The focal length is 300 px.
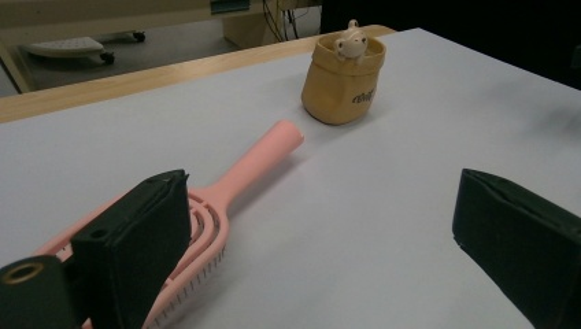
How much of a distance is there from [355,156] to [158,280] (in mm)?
247

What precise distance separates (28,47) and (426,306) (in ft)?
6.48

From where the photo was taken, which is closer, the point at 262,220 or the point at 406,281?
the point at 406,281

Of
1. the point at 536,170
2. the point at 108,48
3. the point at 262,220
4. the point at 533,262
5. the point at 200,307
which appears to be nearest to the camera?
the point at 533,262

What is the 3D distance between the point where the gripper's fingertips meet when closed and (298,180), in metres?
0.15

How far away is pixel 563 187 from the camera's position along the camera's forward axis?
293mm

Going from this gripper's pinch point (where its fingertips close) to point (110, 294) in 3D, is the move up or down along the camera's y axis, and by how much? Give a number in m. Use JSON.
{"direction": "down", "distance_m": 0.018}

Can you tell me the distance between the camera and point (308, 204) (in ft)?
0.81

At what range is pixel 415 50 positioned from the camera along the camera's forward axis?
1.762ft

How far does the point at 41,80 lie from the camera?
1.45 m

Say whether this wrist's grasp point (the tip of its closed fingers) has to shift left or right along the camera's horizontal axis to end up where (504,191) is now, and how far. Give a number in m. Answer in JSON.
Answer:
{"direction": "right", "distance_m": 0.044}

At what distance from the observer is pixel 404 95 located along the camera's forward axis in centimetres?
40.3

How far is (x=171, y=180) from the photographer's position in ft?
0.27

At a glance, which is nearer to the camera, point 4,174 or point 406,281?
point 406,281

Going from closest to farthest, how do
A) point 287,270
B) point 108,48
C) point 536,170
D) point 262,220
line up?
point 287,270 → point 262,220 → point 536,170 → point 108,48

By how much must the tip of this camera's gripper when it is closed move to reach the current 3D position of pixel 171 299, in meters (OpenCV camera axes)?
(-0.074, 0.066, 0.047)

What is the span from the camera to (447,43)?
0.58 metres

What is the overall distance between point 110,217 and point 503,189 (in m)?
0.09

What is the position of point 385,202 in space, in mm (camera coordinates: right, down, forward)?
(82, 32, 256)

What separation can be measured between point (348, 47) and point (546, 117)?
1.039ft

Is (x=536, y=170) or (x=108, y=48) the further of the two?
(x=108, y=48)

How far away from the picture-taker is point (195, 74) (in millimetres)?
433

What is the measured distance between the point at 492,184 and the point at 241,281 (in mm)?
159

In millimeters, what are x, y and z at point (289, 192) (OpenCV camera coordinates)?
(-1, 24, 254)

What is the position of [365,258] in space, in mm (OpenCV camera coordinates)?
(53, 67, 213)

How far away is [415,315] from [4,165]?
0.34m

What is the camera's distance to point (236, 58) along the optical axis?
1.601 ft
